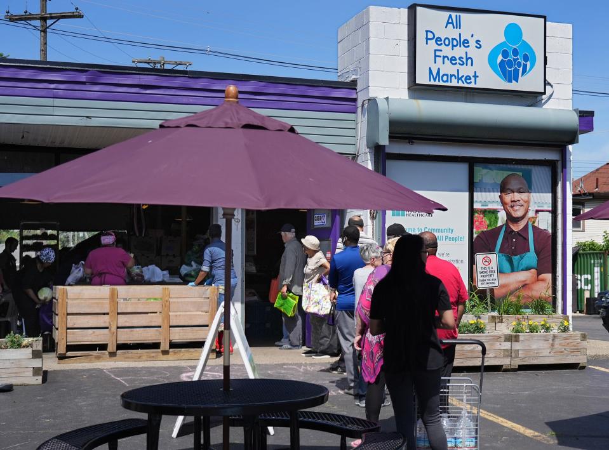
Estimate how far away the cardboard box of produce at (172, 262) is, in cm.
1371.1
